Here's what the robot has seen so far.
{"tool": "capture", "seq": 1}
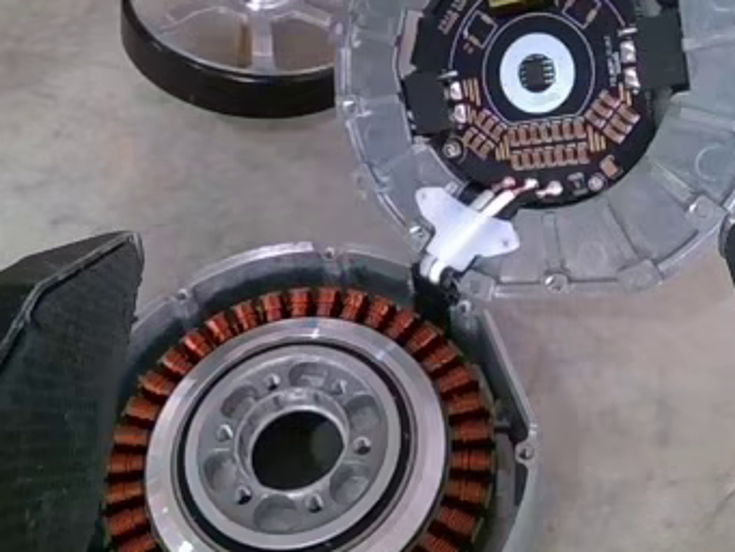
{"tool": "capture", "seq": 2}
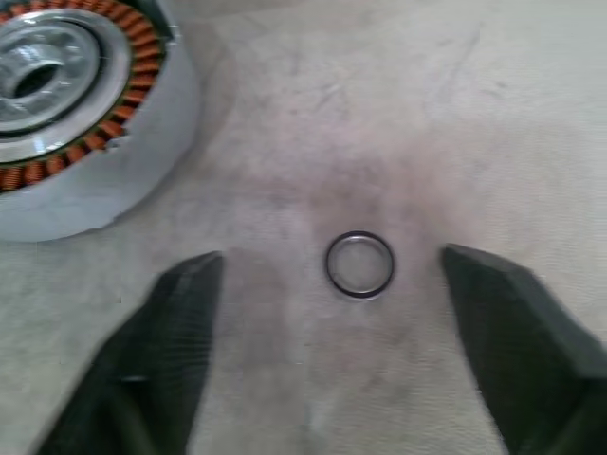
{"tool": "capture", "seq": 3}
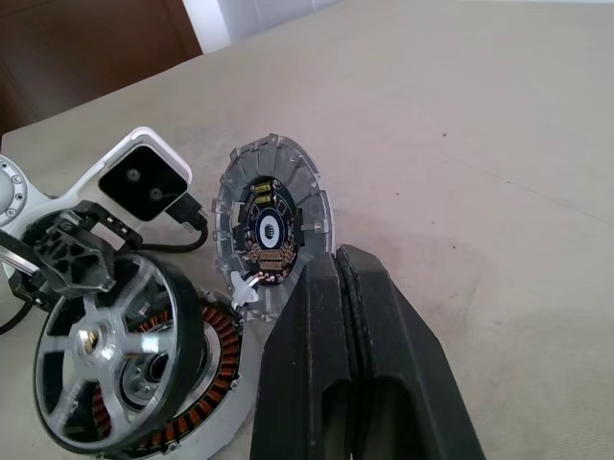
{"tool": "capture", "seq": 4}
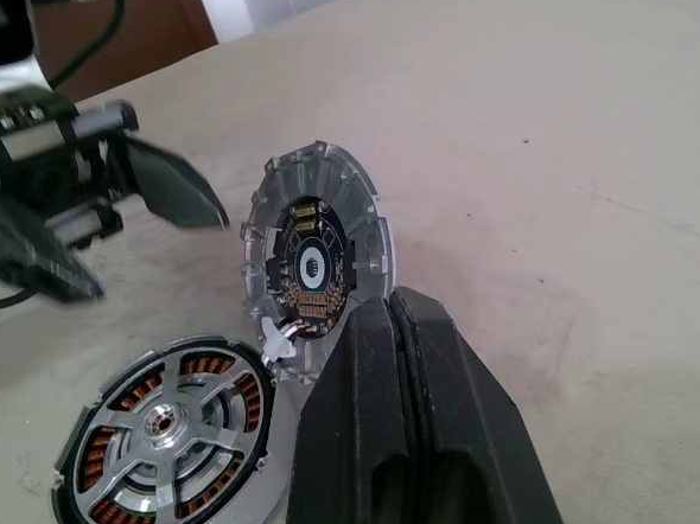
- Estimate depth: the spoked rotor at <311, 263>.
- Close to 16.0 cm.
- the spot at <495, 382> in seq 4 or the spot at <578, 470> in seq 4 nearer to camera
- The nearer one is the spot at <495, 382> in seq 4.
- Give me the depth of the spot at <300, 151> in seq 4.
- It's about 15.6 cm away.
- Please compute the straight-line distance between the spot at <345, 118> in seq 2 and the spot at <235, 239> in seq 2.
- Roughly 5.8 cm.
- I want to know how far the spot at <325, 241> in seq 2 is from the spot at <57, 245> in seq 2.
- Straight line: 8.6 cm.
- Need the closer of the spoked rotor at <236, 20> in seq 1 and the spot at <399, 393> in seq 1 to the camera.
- The spot at <399, 393> in seq 1, it seems.
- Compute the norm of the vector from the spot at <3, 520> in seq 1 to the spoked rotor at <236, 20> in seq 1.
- Just about 21.7 cm.
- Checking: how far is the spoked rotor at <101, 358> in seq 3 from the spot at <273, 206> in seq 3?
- About 9.2 cm apart.
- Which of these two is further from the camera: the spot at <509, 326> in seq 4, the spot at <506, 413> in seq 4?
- That would be the spot at <509, 326> in seq 4.
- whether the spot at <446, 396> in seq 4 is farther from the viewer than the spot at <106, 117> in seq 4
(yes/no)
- No
